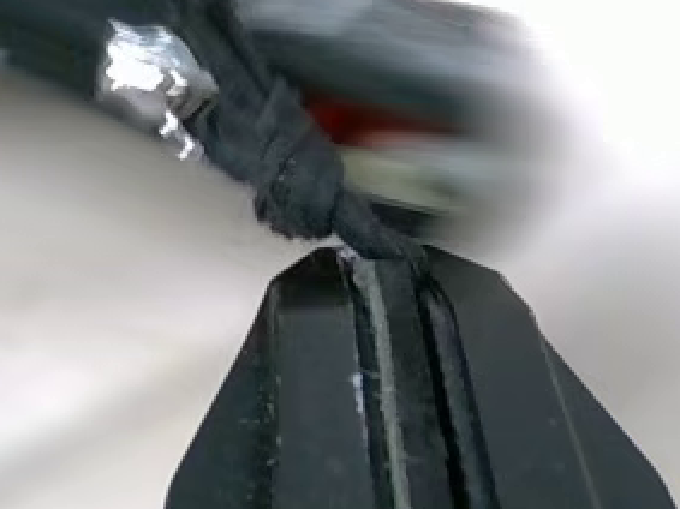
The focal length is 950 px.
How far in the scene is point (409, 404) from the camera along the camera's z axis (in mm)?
69

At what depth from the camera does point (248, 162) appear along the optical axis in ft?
0.298

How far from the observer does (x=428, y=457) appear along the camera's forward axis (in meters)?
0.066

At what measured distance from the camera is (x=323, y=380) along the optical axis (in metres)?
0.068

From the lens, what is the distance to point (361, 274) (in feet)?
0.263

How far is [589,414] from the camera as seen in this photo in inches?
2.73

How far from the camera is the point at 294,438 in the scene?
6.4 cm

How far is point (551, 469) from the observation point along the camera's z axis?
0.065 m

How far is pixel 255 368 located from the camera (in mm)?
70
